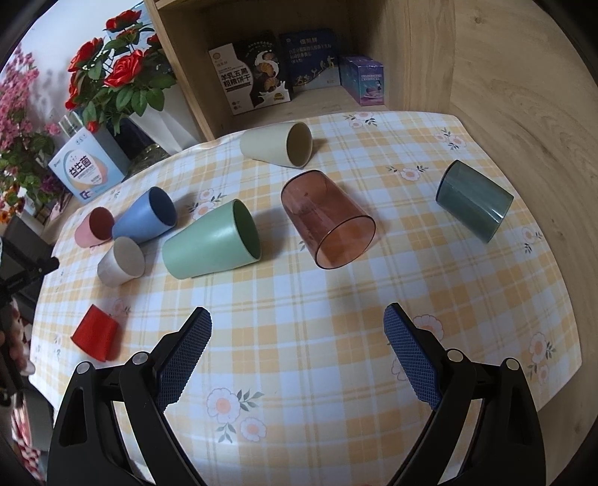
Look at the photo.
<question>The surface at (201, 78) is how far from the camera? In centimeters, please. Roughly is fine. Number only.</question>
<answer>36</answer>
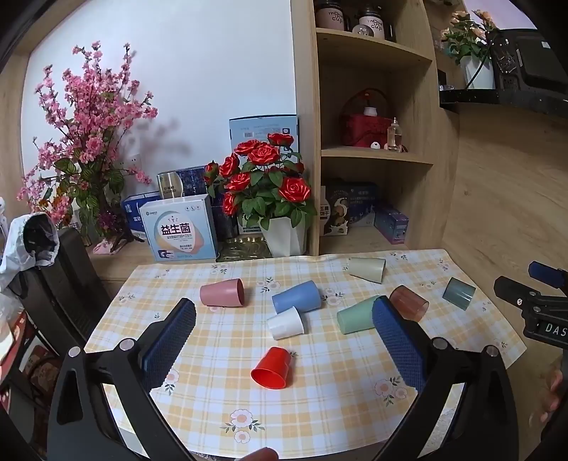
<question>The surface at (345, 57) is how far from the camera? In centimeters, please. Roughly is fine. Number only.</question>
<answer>58</answer>
